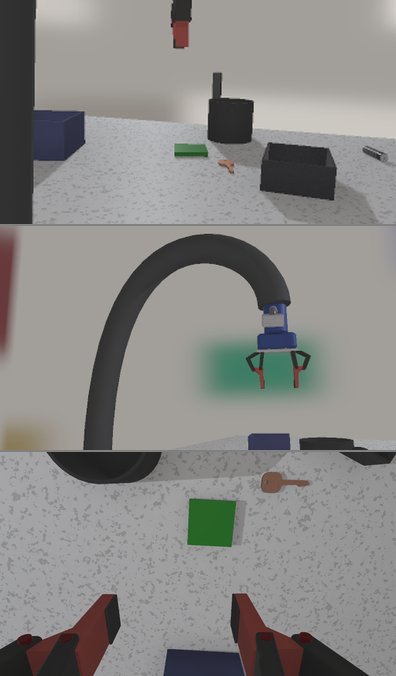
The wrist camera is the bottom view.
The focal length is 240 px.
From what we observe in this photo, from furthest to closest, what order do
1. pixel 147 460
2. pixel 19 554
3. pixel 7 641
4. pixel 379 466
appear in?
pixel 7 641 > pixel 19 554 > pixel 379 466 > pixel 147 460

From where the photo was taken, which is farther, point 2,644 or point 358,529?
point 2,644

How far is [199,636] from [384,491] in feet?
0.956

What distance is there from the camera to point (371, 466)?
272mm

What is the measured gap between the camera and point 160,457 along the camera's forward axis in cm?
26.4

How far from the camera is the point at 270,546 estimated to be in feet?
0.984

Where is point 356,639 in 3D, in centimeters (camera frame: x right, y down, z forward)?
(22.9, 10.9, 34.8)

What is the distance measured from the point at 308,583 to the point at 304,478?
132 millimetres

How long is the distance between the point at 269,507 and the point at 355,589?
165mm

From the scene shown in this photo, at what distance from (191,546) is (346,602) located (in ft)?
0.738

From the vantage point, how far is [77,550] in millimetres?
297

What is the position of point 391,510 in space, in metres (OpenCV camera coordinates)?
(0.230, -0.064, 0.288)

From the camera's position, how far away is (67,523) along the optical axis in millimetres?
286

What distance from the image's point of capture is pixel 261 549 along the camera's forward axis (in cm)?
30.1

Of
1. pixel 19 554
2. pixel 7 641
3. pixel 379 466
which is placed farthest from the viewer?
pixel 7 641

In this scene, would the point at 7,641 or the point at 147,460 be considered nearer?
the point at 147,460

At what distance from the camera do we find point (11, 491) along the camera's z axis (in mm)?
273

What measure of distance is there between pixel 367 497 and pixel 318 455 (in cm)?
7.9

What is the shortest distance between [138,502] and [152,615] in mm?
150

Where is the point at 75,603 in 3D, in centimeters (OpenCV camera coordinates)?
(-16.3, 5.3, 32.1)

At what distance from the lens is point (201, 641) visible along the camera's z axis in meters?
0.344

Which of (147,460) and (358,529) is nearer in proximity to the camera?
(147,460)

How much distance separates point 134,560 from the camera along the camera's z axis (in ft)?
0.992
